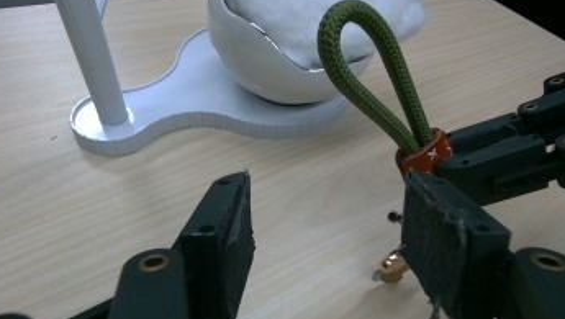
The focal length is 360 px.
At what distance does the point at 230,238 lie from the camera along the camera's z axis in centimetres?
7.8

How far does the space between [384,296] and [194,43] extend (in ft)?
0.905

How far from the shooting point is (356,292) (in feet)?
0.701

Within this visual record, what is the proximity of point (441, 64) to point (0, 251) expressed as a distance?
43.3 centimetres

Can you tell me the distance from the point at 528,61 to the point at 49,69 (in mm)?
532

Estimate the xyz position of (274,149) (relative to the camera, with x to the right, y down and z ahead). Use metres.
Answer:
(-0.006, -0.008, 0.285)

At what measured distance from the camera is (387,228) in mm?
250

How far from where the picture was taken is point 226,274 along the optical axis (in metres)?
0.074

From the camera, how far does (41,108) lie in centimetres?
27.9

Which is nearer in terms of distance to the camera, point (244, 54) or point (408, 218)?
point (408, 218)

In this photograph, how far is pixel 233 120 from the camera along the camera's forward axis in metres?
0.282

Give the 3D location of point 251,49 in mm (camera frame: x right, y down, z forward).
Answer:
(-20, -73, 239)

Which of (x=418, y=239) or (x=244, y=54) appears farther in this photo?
(x=244, y=54)

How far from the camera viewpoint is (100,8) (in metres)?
0.221

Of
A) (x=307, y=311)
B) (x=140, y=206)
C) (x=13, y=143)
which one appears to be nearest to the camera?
(x=307, y=311)

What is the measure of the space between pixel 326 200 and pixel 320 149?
2.04 inches

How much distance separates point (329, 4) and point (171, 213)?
0.578 ft

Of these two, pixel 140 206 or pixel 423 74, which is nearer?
pixel 140 206

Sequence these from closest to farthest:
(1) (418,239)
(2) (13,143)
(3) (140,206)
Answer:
1. (1) (418,239)
2. (3) (140,206)
3. (2) (13,143)

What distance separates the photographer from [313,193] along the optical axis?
0.260 meters

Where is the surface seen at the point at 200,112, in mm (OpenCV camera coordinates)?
(-64, -37, 281)

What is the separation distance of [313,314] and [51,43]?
0.332 meters

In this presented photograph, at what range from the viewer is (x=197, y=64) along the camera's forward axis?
1.054 ft
